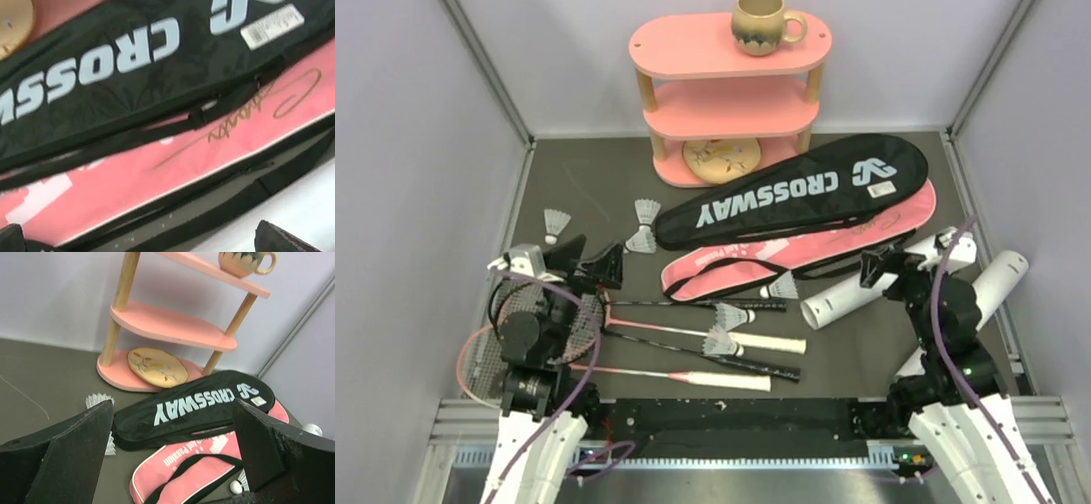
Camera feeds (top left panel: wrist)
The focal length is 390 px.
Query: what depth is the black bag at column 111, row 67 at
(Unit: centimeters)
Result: 45.7 centimeters
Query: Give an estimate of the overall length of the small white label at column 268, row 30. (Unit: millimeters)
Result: 64 millimeters
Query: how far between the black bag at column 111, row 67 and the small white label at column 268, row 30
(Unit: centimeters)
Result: 18.0 centimeters
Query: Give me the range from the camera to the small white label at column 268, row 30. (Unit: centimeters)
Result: 41.1 centimeters
